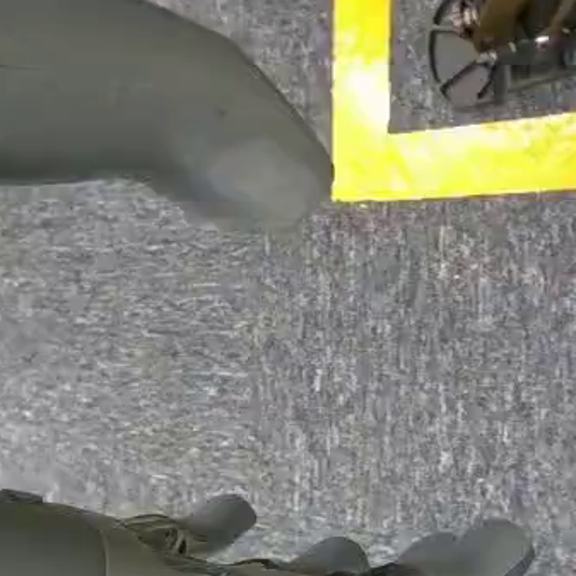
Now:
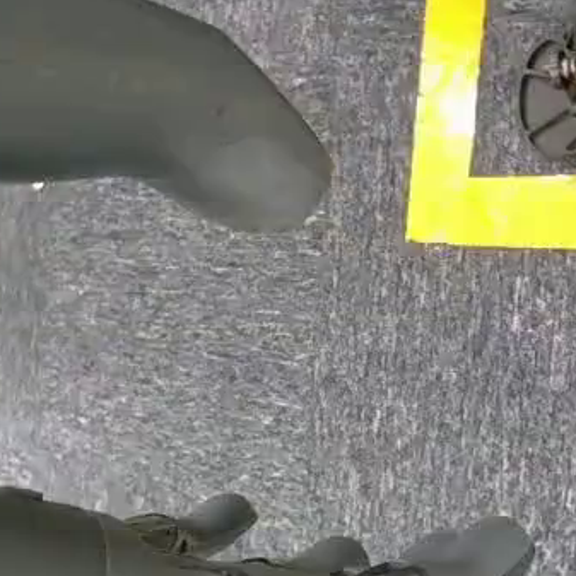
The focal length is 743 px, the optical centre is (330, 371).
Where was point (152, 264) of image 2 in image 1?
[86, 248]
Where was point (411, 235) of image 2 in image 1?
[337, 195]
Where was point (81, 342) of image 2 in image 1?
[19, 335]
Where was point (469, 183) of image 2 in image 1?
[388, 140]
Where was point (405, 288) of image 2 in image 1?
[336, 247]
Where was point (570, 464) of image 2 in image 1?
[503, 400]
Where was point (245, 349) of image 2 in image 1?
[184, 324]
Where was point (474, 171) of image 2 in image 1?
[392, 128]
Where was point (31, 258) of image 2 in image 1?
out of view
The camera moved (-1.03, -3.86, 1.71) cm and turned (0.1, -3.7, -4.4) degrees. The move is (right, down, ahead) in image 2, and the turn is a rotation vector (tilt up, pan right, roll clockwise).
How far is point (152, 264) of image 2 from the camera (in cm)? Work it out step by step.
Same point in image 1: (86, 248)
Lens distortion: small
Without the rotation = (86, 248) rotated by (-0.1, 3.7, 4.4) degrees = (148, 235)
Shift in y = 235 - 264 = -29 px
Pixels from centre = 235 - 371 = -136 px
Depth = (focal length * move down - pixels from centre * move ahead) / shift = (743 * (-3.86) - (-136) * 1.71) / (-29) = (-2867.98 - (-232.56)) / (-29) = -2635.42 / (-29) = 90.9 cm
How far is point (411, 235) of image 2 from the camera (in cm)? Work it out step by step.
Same point in image 1: (337, 195)
Lens distortion: small
Without the rotation = (337, 195) rotated by (-0.1, 3.7, 4.4) degrees = (399, 199)
Shift in y = 199 - 235 = -36 px
Pixels from centre = 199 - 371 = -172 px
Depth = (focal length * move down - pixels from centre * move ahead) / shift = (743 * (-3.86) - (-172) * 1.71) / (-36) = (-2867.98 - (-294.12)) / (-36) = -2573.86 / (-36) = 71.5 cm
